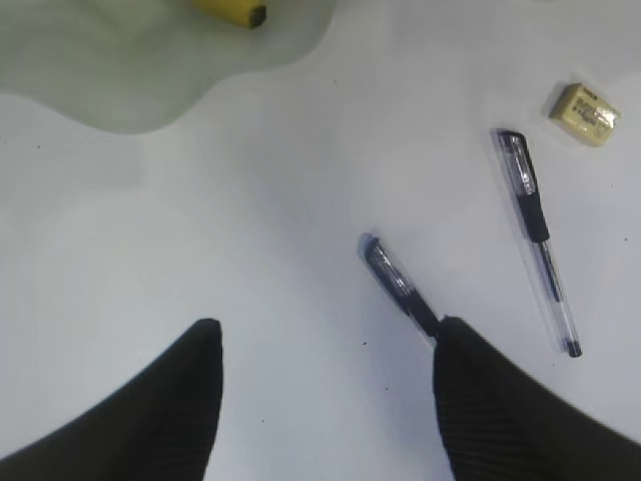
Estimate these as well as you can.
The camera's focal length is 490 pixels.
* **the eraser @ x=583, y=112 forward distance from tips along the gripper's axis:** 0.178 metres.
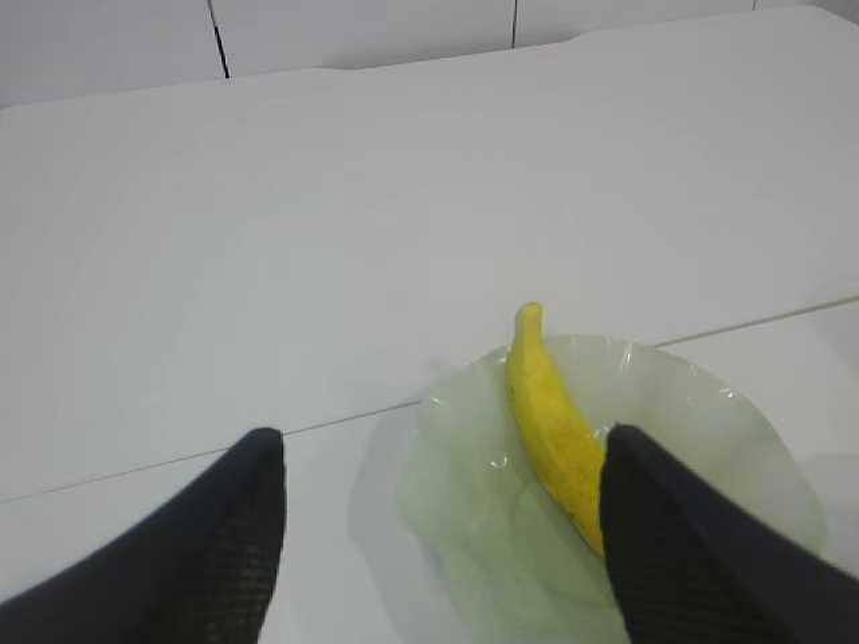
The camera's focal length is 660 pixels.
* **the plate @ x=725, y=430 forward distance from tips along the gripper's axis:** 0.241 metres.
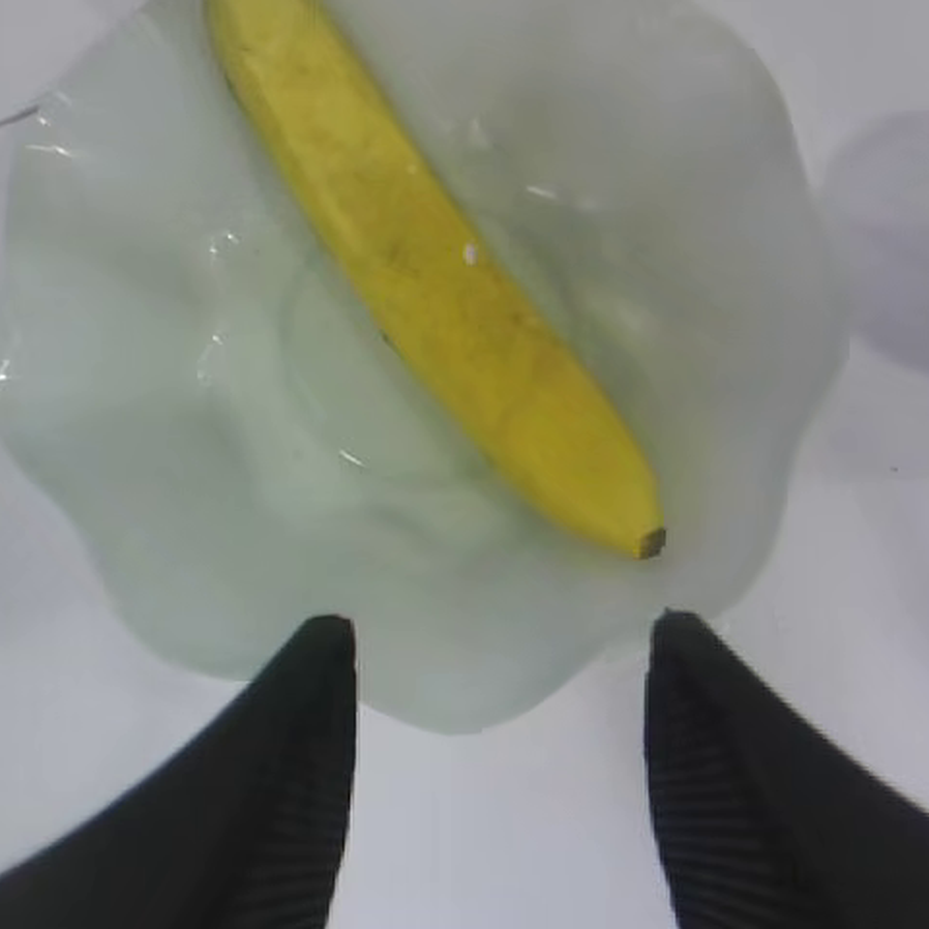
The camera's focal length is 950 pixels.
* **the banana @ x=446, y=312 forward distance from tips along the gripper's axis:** 0.155 metres.
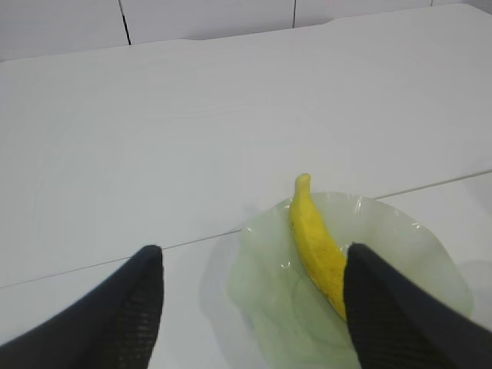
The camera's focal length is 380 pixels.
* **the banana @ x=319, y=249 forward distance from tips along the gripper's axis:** 0.240 metres.
